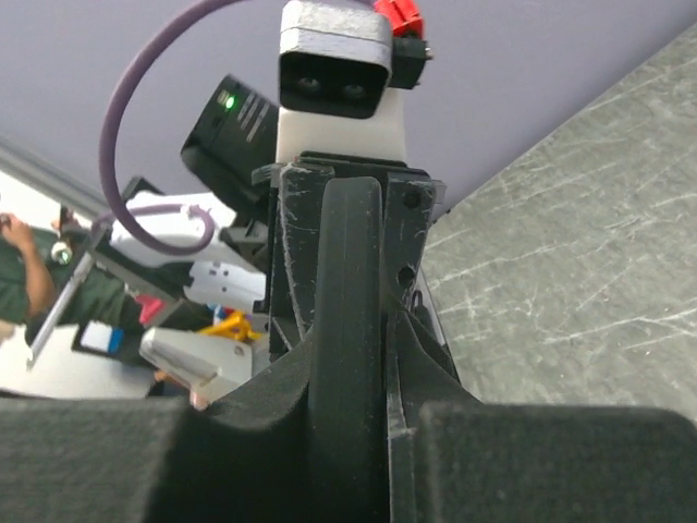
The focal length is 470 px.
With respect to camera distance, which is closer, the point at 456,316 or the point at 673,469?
the point at 673,469

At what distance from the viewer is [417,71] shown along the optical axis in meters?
0.188

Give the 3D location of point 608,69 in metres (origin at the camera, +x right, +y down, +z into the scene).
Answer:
(0.399, -0.295, 0.691)

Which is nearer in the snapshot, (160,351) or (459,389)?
(459,389)

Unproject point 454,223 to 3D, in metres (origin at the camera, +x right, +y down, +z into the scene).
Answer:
(0.173, -0.061, 0.756)

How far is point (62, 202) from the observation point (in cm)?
71.4

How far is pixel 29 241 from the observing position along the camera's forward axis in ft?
5.488

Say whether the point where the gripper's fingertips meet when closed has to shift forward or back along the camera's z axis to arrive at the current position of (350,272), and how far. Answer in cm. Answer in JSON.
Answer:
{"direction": "back", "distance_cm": 6.0}

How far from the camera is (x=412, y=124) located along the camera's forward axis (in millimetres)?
721

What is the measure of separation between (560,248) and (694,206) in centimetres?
15.3

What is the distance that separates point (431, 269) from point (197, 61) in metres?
0.442

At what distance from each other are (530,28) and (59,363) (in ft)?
7.847

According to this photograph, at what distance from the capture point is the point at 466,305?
2.131ft

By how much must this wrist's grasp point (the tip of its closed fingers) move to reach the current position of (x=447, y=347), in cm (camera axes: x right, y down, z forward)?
(12.9, 9.8, 48.7)

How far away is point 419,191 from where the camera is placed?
199 millimetres

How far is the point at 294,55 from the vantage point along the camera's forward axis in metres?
0.174

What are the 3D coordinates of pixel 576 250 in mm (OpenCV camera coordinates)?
(285, -14, 569)

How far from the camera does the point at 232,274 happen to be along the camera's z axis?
1.765ft

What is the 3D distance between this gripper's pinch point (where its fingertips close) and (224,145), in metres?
0.169

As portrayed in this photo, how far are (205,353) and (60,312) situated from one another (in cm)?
24.2

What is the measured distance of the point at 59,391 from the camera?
232.2cm

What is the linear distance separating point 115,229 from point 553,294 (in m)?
0.490

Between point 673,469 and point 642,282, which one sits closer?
point 673,469

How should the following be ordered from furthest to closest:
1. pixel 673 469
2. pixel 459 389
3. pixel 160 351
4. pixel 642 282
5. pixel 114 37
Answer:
1. pixel 160 351
2. pixel 114 37
3. pixel 642 282
4. pixel 459 389
5. pixel 673 469

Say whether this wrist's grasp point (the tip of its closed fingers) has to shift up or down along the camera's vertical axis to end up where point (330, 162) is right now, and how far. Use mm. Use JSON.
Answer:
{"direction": "up", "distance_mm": 60}

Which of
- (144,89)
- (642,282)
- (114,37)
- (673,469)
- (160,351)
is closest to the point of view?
(673,469)

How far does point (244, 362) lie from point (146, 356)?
0.182m
